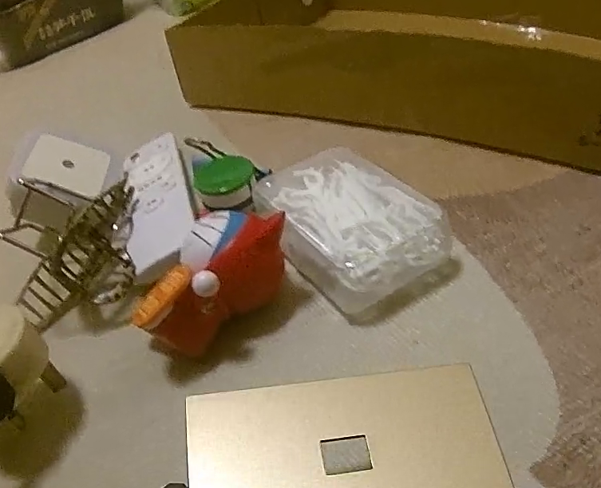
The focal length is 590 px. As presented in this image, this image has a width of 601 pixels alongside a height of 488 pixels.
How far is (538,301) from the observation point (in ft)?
0.781

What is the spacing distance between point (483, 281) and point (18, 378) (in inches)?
7.76

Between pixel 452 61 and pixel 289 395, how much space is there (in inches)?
8.89

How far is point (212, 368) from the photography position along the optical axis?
0.244m

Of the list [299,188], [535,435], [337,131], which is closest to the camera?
[535,435]

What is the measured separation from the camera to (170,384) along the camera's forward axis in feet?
0.790

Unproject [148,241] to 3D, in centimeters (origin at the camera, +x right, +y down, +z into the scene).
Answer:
(-7.6, -0.3, 29.3)

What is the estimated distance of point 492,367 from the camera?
216 mm

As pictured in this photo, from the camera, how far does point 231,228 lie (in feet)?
0.798

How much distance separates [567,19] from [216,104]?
29.4 cm

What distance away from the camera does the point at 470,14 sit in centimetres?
49.3

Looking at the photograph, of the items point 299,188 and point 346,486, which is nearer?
point 346,486

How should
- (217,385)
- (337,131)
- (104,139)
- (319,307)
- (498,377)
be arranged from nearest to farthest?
(498,377) < (217,385) < (319,307) < (337,131) < (104,139)

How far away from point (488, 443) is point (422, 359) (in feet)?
0.310

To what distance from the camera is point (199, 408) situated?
5.74 inches

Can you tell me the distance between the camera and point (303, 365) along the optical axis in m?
0.235

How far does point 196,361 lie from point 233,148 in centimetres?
17.5

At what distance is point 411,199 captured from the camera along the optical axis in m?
0.263

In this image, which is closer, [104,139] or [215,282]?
[215,282]

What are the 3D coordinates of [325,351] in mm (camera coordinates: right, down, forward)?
(10, 43, 239)

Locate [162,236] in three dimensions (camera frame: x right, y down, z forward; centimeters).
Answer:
(-6.8, -0.5, 29.2)

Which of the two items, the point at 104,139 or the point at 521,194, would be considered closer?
the point at 521,194

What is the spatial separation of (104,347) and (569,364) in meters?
0.204
